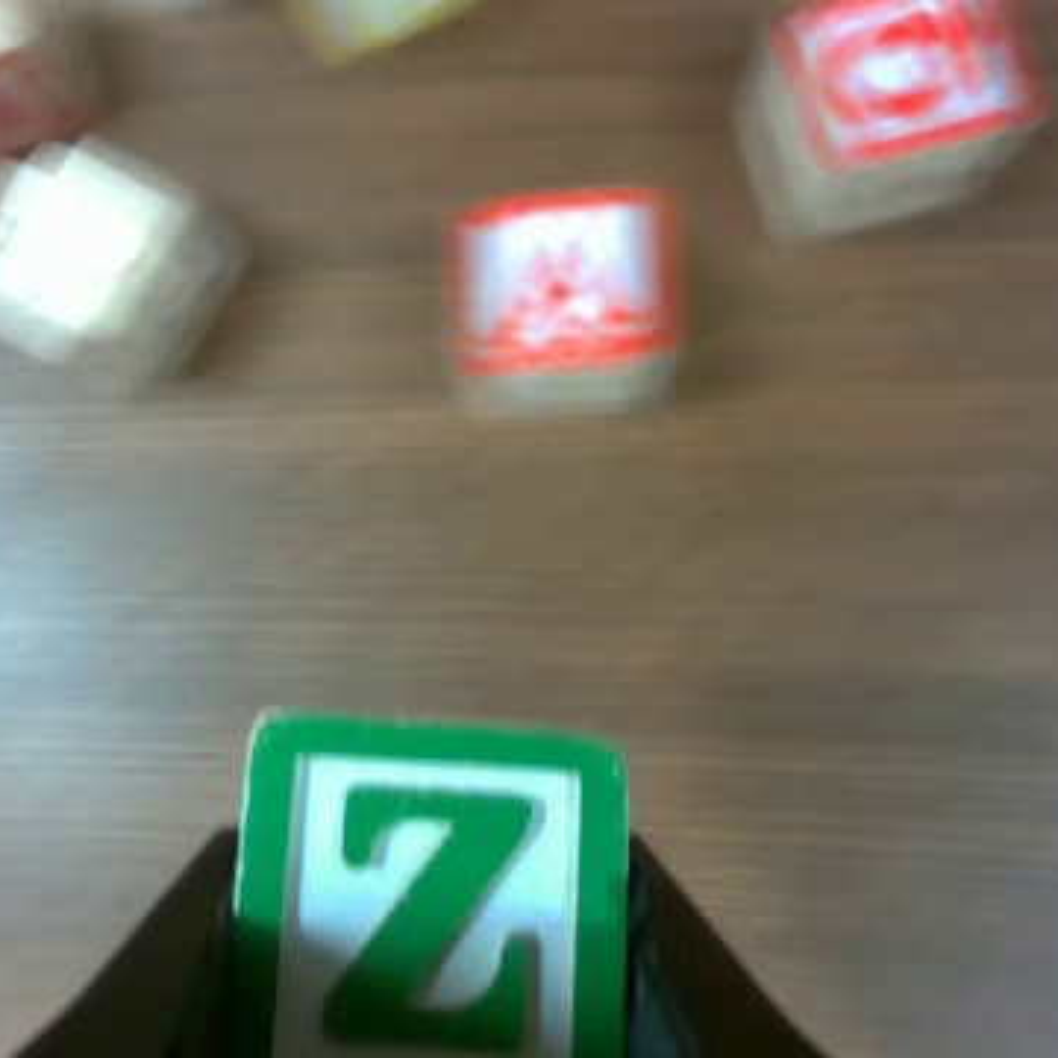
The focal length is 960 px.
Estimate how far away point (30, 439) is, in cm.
21.0
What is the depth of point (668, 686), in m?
0.18
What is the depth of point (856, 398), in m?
0.19
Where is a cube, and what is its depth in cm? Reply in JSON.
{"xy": [894, 104], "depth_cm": 16.0}
